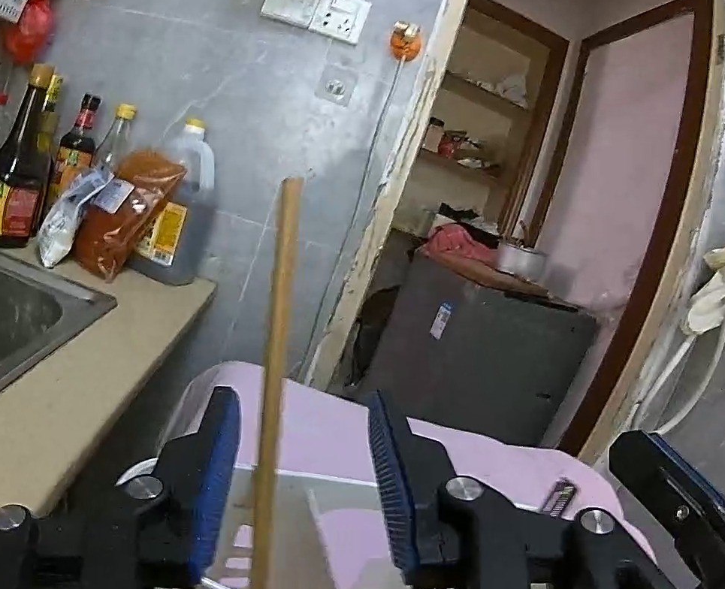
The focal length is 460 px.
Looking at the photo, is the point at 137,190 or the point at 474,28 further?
the point at 474,28

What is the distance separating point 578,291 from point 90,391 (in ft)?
5.162

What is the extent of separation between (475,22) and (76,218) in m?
2.078

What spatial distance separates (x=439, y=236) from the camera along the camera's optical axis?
6.237 feet

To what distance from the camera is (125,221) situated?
0.580 meters

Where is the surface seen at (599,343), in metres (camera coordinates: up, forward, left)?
(-0.154, 1.297, -0.743)

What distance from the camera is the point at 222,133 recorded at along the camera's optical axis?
70.0 centimetres

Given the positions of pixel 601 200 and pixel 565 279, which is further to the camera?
pixel 565 279

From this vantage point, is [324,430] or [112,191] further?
[112,191]

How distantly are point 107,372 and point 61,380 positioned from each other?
0.052 m

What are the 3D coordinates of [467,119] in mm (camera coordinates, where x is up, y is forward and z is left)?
(832, 2072, -524)

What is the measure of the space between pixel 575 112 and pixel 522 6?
0.591m

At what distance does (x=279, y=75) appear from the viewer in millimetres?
689

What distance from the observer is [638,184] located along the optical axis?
1.313 meters

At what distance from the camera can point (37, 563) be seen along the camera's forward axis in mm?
55

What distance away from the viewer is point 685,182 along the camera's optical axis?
2.967 feet

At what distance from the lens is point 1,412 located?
247 mm

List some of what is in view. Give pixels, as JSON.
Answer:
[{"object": "white two-compartment utensil holder", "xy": [358, 535]}, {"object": "long wooden stick", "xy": [277, 347]}]
